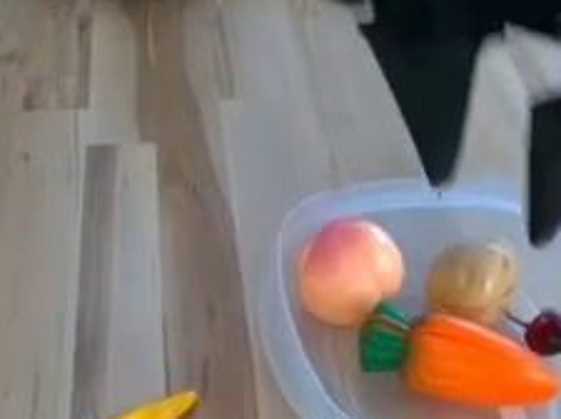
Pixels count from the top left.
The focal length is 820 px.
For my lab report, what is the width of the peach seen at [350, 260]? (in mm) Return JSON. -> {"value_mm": 55}
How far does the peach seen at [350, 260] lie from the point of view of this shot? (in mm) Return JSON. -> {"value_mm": 401}
